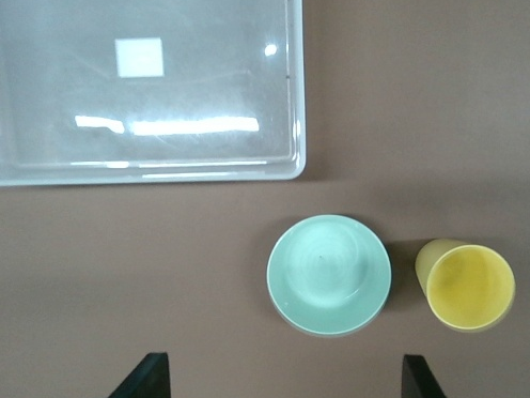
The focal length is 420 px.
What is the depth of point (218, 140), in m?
0.42
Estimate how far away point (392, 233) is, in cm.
43.8
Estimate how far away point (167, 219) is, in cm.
43.4
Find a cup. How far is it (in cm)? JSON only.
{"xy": [465, 278], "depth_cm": 42.5}
